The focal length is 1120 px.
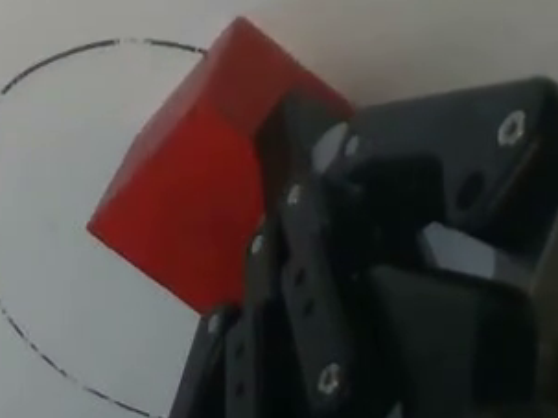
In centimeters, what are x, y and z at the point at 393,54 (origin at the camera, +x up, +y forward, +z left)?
(3.9, 29.2, -2.9)

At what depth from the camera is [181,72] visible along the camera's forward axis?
304mm

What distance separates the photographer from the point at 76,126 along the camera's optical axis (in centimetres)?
31.9

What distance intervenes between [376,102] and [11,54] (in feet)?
0.331

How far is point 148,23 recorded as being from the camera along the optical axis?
29.8cm

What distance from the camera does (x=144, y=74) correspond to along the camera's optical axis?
306mm

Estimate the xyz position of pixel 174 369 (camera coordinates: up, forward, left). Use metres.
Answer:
(-0.053, 0.365, 0.034)

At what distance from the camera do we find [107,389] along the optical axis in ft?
1.235

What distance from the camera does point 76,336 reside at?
0.365 metres

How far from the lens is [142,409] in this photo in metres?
0.378

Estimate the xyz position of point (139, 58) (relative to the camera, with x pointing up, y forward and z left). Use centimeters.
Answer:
(4.1, 30.4, 3.8)

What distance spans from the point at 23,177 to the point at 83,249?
0.030m

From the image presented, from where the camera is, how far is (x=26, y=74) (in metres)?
0.313

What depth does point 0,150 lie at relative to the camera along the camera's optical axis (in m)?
0.328
